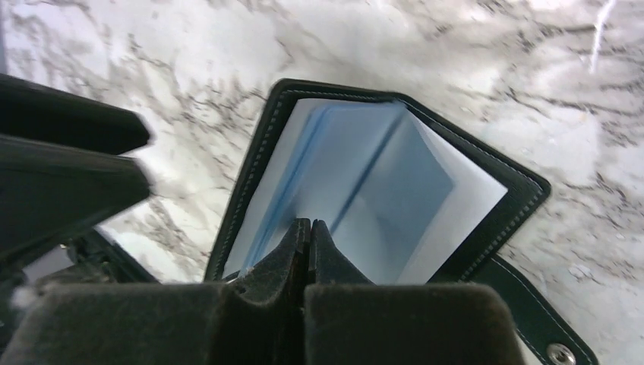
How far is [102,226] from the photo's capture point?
36.9cm

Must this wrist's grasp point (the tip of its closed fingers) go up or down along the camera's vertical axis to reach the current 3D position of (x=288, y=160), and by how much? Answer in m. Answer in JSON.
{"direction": "up", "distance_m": 0.029}

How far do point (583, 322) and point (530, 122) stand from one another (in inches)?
3.63

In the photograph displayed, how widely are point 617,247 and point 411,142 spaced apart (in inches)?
3.68

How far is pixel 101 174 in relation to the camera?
0.096m

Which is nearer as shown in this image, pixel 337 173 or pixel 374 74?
pixel 337 173

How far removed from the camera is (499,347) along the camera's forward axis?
0.097 ft

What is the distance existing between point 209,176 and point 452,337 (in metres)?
0.243

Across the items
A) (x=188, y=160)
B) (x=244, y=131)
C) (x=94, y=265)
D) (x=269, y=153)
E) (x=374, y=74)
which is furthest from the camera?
(x=94, y=265)

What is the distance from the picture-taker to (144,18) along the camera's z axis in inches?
9.69

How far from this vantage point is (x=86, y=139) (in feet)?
0.379

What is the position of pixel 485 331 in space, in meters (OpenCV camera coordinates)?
(0.015, 0.014, 0.031)

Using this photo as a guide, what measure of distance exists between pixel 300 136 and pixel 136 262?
0.303m

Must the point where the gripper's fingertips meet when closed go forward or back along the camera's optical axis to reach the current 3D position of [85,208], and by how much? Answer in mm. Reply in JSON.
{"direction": "back", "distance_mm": 51}

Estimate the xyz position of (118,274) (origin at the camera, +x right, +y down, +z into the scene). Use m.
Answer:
(-0.220, 0.097, 0.350)

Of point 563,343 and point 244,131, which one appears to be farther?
point 244,131

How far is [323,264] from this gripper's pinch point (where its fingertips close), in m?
0.058

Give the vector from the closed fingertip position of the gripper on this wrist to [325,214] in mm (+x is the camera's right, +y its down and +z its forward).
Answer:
(6, -5, 4)

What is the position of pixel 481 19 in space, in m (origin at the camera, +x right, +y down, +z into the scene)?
(0.066, -0.070, 0.138)

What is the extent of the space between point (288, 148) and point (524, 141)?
10.1cm

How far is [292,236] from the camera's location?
0.120 metres

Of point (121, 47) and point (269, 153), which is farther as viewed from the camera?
point (121, 47)

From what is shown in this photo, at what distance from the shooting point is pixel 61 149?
0.092 metres

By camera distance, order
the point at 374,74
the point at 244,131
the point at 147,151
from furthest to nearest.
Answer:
the point at 147,151
the point at 244,131
the point at 374,74

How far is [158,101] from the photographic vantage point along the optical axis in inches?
10.31

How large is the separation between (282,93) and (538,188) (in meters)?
0.115

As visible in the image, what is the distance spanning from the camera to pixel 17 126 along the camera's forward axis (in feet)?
0.339
